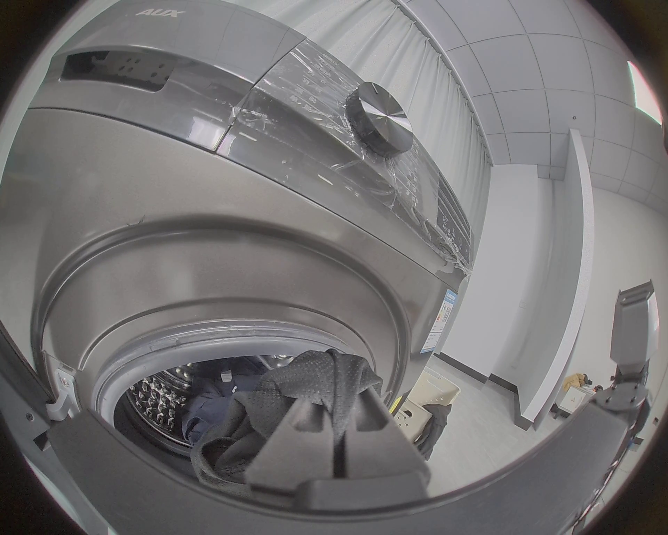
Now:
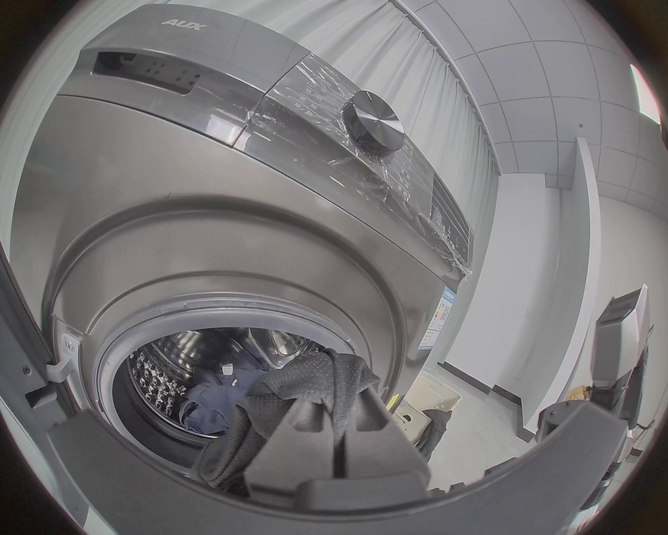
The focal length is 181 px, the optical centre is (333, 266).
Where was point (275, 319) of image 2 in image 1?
[277, 344]
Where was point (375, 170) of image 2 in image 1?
[382, 174]
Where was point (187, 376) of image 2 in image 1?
[186, 386]
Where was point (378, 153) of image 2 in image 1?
[385, 154]
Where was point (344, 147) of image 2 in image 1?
[349, 148]
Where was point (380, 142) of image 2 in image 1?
[389, 142]
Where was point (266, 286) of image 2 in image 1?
[265, 311]
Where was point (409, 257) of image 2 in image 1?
[415, 265]
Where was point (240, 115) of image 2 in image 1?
[222, 113]
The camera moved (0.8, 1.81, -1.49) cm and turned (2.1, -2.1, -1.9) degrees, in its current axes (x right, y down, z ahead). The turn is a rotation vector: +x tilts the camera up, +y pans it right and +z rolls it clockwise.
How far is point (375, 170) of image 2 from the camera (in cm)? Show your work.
Same point in image 1: (382, 174)
Lens distortion: too large to triangulate
Depth ≈ 13.5 cm
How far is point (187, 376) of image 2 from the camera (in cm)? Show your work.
Same point in image 1: (186, 386)
Lens distortion: too large to triangulate
Depth ≈ 35.0 cm
